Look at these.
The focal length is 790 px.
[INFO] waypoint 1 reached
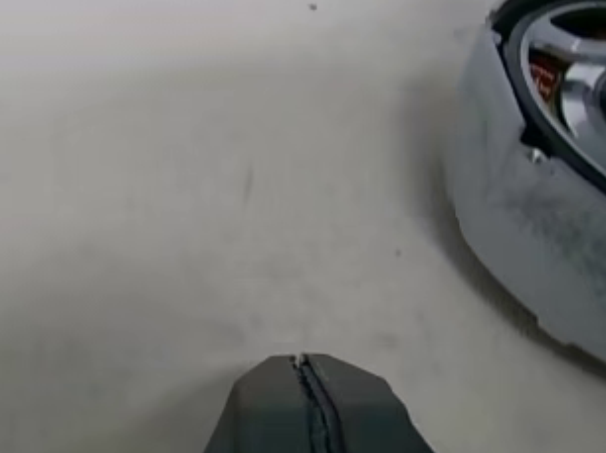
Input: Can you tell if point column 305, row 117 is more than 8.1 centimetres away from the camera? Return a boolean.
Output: true
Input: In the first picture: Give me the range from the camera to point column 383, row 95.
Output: 16.4 centimetres
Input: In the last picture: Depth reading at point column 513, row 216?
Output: 11.9 centimetres
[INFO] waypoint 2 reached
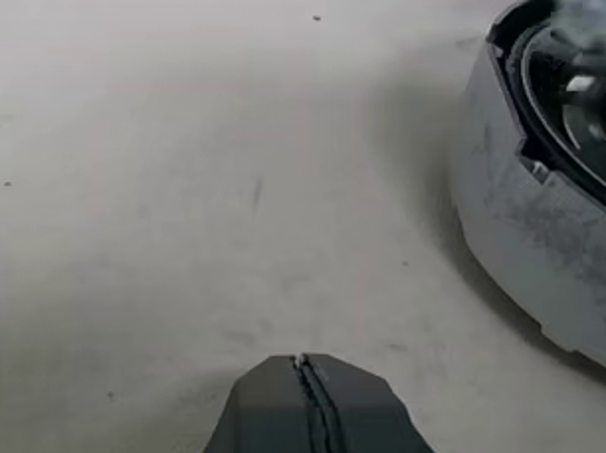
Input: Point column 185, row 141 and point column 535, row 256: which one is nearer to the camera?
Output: point column 535, row 256
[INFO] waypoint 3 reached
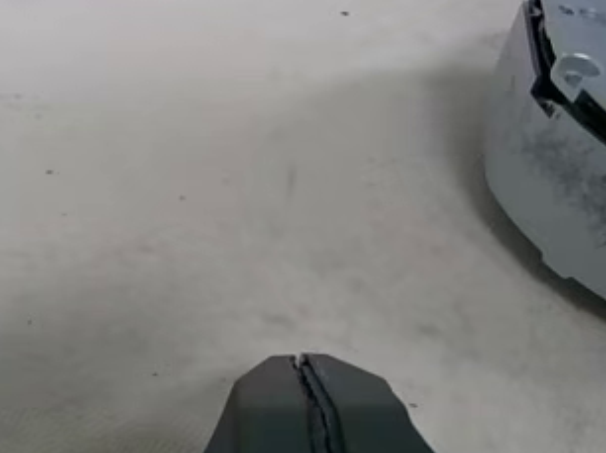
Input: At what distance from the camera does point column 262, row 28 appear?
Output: 18.3 centimetres
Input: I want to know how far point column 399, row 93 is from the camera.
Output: 17.4 centimetres
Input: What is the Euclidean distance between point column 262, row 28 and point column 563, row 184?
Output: 8.3 centimetres
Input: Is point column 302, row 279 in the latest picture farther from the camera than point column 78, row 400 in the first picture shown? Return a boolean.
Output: true
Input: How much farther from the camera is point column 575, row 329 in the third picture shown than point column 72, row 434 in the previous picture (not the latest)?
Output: 3.6 centimetres
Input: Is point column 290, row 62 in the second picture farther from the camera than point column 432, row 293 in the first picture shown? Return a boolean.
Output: true
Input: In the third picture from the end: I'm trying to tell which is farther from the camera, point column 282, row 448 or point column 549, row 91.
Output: point column 549, row 91
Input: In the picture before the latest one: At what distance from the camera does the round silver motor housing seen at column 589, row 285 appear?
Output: 10.7 centimetres
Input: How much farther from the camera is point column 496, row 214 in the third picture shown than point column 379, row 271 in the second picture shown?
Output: 2.5 centimetres
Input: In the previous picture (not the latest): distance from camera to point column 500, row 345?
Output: 11.9 centimetres
